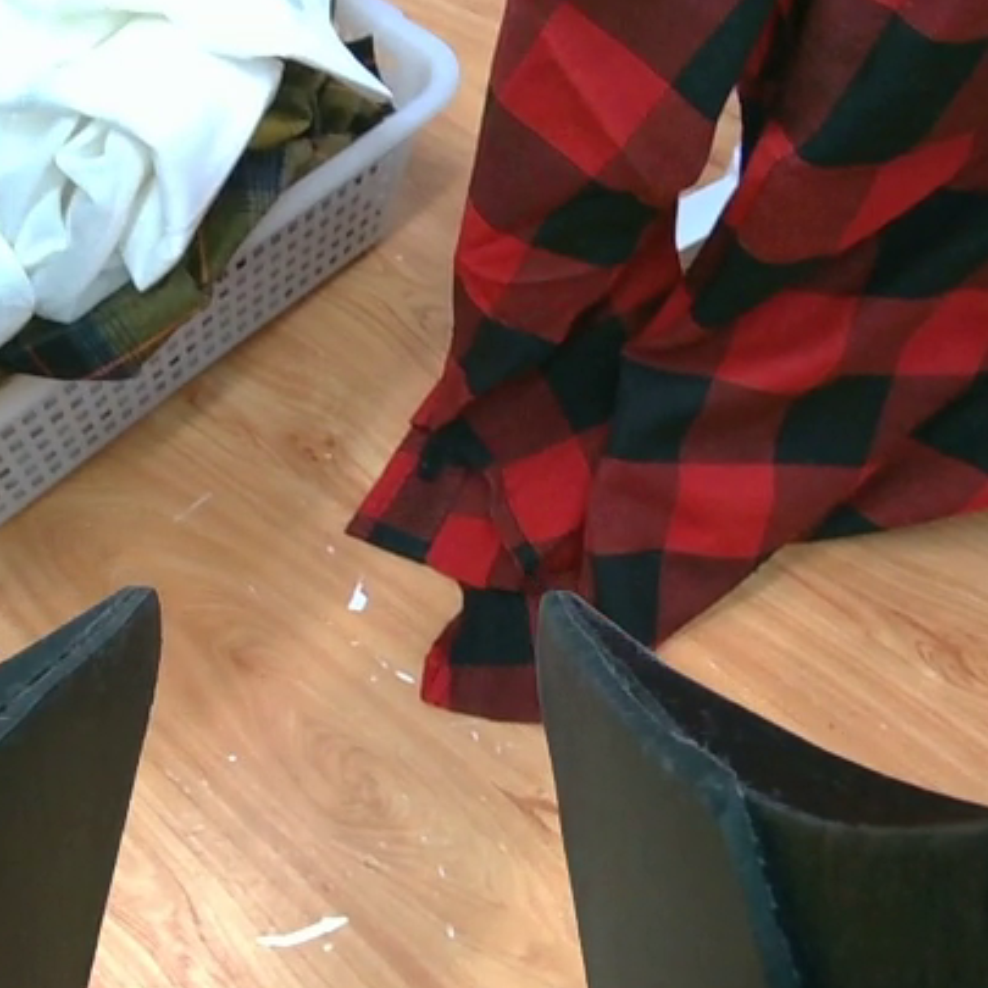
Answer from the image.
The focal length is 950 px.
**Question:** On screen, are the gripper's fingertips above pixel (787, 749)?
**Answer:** Yes.

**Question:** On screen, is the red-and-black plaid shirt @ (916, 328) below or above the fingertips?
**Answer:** In the 2D image, the red-and-black plaid shirt @ (916, 328) is above the fingertips.

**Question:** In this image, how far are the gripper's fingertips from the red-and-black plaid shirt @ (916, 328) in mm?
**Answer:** Something like 286 millimeters.

